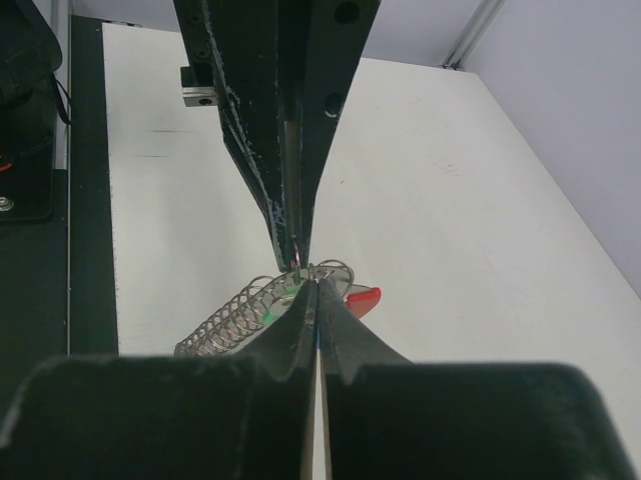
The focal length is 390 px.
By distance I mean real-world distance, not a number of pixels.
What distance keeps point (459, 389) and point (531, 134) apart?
0.813 metres

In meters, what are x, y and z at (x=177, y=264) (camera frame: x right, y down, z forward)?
(-0.139, 0.019, 0.377)

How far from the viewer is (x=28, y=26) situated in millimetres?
295

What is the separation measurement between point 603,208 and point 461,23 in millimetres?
463

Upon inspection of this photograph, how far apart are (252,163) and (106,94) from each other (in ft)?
1.347

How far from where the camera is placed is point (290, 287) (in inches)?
7.16

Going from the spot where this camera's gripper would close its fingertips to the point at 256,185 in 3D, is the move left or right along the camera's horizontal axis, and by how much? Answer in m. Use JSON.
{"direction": "left", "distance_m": 0.028}

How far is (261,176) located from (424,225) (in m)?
0.398

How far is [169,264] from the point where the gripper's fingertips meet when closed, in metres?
0.267

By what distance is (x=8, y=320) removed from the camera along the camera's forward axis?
0.302m

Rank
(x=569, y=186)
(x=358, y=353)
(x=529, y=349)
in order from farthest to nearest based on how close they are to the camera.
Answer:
1. (x=569, y=186)
2. (x=529, y=349)
3. (x=358, y=353)

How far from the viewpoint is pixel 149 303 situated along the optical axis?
348 millimetres

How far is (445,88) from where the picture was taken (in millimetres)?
745

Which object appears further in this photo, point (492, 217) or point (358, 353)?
point (492, 217)

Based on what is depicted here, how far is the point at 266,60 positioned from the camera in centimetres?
12.1

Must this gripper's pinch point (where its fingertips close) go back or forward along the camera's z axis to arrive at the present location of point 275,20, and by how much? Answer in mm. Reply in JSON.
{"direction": "back", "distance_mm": 37}

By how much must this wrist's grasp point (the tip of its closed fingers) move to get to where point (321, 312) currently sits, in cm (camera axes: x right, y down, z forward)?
(0.1, 0.2, -3.7)

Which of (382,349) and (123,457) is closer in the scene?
(123,457)

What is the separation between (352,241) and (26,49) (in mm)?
343

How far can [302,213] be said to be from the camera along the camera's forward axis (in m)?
0.168

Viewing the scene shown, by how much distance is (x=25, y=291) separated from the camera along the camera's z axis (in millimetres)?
317

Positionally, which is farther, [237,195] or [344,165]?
[344,165]

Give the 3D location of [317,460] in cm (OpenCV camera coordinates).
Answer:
(-0.1, 5.9, 10.7)

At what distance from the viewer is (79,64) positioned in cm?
48.3

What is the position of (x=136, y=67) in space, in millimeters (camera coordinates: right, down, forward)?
(-242, -233, 506)

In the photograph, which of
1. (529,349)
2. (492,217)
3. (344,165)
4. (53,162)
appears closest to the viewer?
(53,162)

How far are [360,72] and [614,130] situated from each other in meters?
0.410
